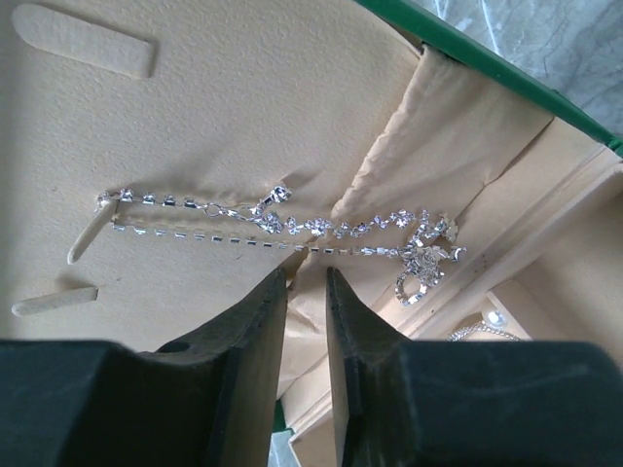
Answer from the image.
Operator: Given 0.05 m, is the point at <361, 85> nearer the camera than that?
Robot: no
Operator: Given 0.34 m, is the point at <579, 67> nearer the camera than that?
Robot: yes
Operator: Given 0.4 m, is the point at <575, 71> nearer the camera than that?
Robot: yes
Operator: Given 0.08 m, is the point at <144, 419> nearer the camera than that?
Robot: yes
